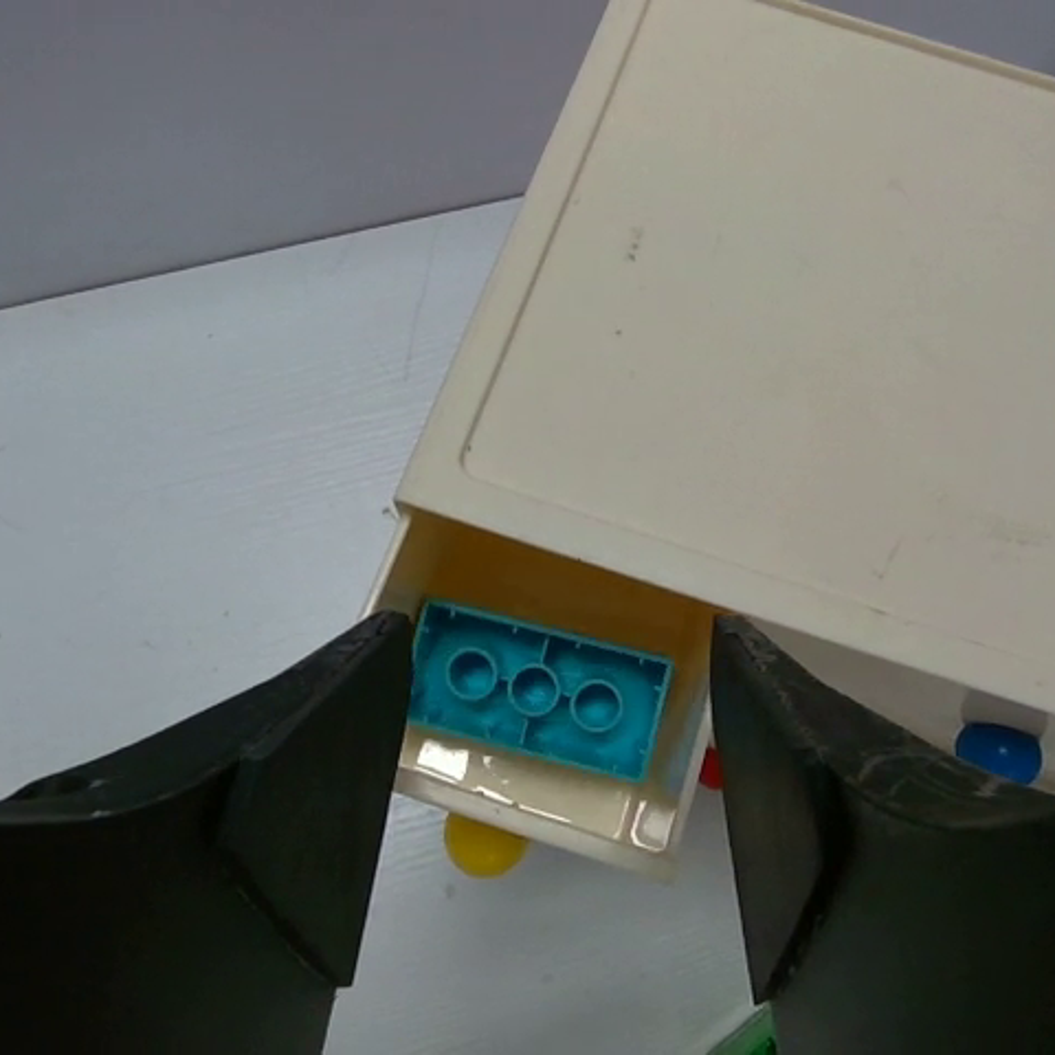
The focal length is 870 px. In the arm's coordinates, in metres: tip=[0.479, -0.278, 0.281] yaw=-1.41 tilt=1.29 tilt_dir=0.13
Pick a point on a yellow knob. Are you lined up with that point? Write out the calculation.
Yellow knob: pixel (484, 851)
Going straight down, the gripper lands at: (540, 710)
Error right in the image ≈ -0.012 m
Error up in the image ≈ -0.034 m
Image right, in the arm's axes = (cos(yaw), sin(yaw)) = (cos(-1.41), sin(-1.41)) = (0.160, -0.987)
Image up, in the arm's axes = (-sin(yaw), cos(yaw)) = (0.987, 0.160)
Move = error right × image right + error up × image up = -0.012 × (0.160, -0.987) + (-0.034) × (0.987, 0.160) = (-0.035, 0.006) m
Target = tip + move = (0.479, -0.278) + (-0.035, 0.006) = (0.444, -0.272) m
Distance to move = √((-0.035)² + 0.006²) = 0.036 m
Lined up (within 0.02 m)? 0.036 ≥ 0.02, so no
